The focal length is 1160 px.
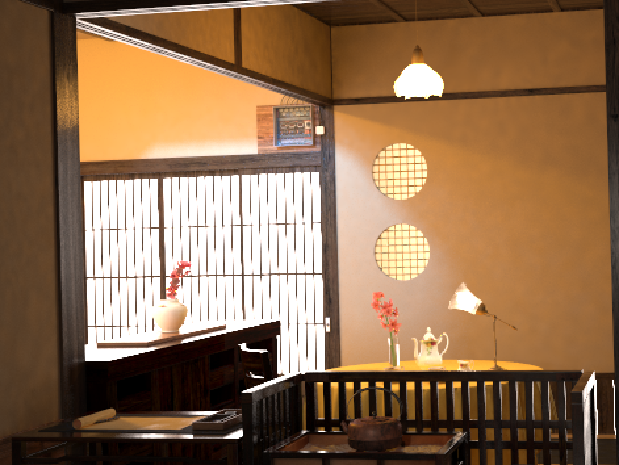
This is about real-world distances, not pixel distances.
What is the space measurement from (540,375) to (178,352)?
2.06m

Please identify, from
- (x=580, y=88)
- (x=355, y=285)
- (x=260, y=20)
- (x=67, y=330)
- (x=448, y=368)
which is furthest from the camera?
(x=355, y=285)

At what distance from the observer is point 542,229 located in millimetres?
8255

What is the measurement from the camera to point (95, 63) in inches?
367

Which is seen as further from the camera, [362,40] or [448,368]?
[362,40]

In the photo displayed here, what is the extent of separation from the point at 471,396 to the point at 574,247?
2.68m

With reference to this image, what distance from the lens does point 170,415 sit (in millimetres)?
4741

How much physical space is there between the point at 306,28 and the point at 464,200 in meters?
1.67

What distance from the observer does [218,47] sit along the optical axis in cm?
666

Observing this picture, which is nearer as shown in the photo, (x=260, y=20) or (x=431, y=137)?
(x=260, y=20)

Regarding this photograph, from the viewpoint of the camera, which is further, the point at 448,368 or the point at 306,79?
the point at 306,79

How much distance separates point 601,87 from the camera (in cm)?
811

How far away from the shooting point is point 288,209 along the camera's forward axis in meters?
10.8

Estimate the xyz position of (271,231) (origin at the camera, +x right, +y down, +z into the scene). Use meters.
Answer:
(-0.34, -0.01, 10.86)

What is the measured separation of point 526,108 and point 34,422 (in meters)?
4.69

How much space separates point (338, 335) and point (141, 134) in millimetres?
2202

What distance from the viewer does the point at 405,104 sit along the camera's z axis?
28.1ft

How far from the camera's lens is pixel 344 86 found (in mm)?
8709

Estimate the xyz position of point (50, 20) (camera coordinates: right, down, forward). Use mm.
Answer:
(-1062, -879, 4964)

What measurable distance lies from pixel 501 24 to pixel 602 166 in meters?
1.27

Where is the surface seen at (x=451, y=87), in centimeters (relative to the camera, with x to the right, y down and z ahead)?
(104, -106, 846)

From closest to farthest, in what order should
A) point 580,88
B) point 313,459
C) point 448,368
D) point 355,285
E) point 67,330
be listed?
point 313,459 < point 67,330 < point 448,368 < point 580,88 < point 355,285

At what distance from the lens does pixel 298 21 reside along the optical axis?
26.4 feet
